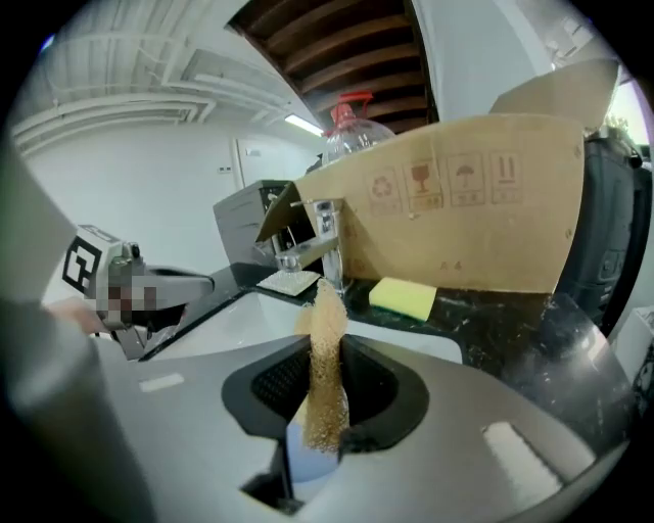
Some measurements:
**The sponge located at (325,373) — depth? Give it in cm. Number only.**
8.9

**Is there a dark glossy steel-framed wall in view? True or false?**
False.

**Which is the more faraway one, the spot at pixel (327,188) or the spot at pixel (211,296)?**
spot at pixel (211,296)

